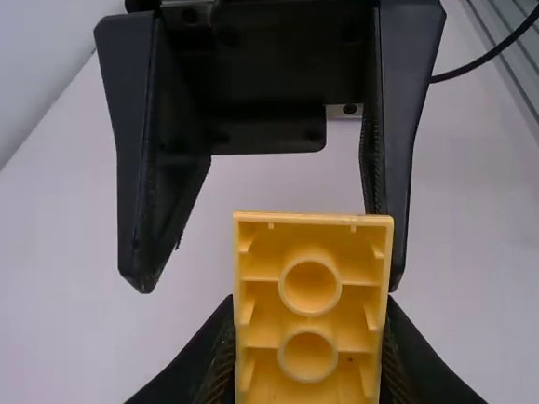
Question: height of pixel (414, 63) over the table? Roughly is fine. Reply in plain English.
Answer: Its height is 26 cm.

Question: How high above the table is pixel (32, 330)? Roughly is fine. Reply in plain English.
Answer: It's 0 cm up.

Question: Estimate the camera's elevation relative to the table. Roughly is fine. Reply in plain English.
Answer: It's 32 cm up.

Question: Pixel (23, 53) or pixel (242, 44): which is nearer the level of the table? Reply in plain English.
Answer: It's pixel (23, 53).

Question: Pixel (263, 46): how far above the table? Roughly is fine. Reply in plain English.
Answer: It's 26 cm up.

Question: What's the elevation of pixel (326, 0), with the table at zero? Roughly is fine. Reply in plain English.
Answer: It's 27 cm up.

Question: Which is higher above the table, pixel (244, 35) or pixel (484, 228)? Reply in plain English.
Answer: Pixel (244, 35) is higher.

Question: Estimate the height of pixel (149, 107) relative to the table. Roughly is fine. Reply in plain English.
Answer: Its height is 26 cm.

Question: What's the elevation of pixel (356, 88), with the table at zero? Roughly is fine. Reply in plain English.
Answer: It's 24 cm up.

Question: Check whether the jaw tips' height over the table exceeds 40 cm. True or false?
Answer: False

